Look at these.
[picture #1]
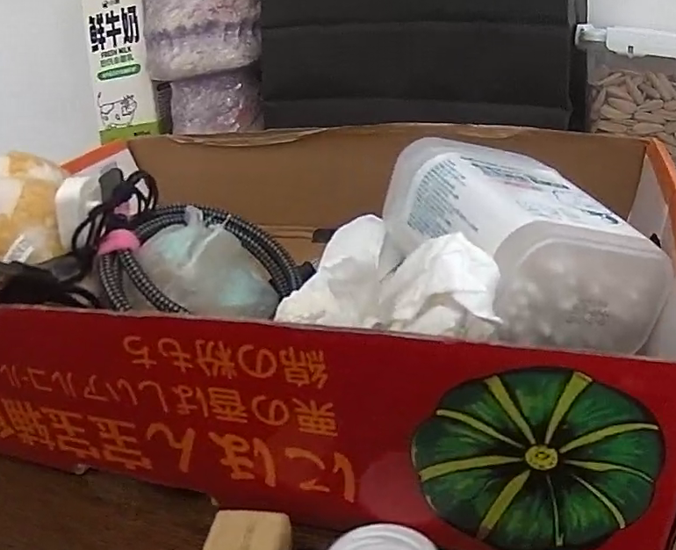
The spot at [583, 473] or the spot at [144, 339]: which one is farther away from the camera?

the spot at [144, 339]

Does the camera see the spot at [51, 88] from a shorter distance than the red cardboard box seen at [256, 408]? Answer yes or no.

no

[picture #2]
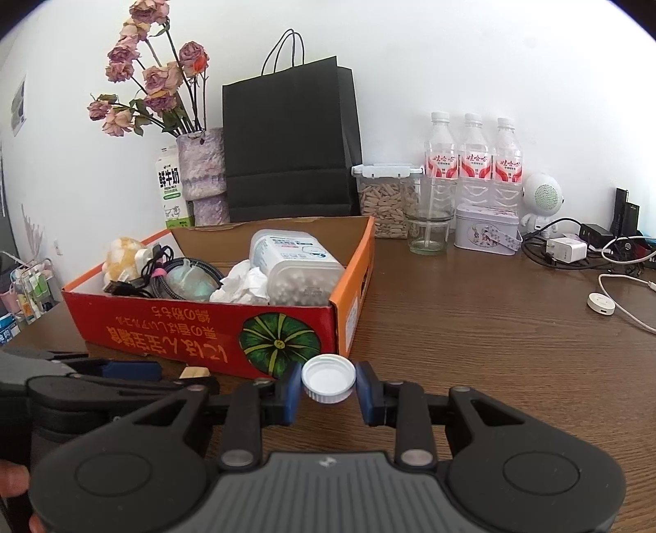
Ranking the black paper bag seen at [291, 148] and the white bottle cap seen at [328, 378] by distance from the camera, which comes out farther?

the black paper bag

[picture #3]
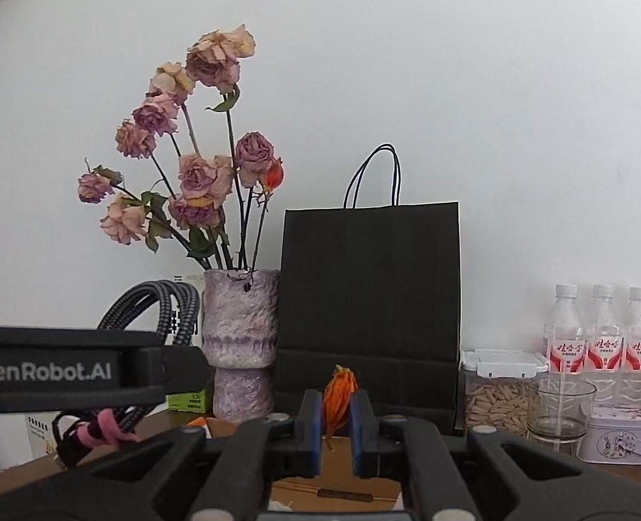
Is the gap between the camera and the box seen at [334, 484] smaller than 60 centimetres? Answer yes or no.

yes

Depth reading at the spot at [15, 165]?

104.4 centimetres

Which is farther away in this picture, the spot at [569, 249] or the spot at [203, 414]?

the spot at [203, 414]

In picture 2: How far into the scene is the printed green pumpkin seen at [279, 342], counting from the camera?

19.6 centimetres

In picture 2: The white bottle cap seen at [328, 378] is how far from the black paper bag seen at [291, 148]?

46.3 centimetres

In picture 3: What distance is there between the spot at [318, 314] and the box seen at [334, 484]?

23.7 centimetres

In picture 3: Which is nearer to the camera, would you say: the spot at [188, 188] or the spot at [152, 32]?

the spot at [188, 188]

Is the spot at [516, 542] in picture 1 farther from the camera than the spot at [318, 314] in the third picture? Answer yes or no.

no

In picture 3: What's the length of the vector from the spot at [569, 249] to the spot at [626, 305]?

12.5 centimetres

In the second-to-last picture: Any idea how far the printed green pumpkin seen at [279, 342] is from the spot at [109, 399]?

11.6 centimetres

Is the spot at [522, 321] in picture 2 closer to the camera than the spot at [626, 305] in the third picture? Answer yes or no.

yes

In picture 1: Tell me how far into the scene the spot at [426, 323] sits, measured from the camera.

15.4 centimetres

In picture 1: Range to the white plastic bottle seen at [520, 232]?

16.5 centimetres

